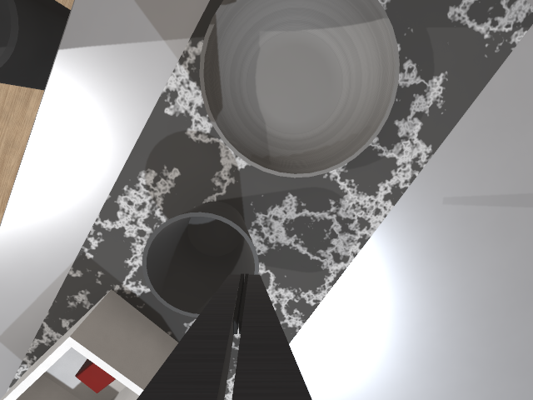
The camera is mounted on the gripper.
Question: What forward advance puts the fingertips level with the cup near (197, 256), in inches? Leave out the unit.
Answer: 5.0

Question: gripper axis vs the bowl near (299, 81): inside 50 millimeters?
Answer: No

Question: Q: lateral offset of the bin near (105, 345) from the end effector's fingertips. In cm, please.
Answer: 12.6 left

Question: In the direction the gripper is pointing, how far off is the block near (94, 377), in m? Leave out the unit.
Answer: 0.104

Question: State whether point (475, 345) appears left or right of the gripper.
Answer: right

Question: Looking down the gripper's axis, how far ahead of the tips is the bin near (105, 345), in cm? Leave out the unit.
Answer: 8.2

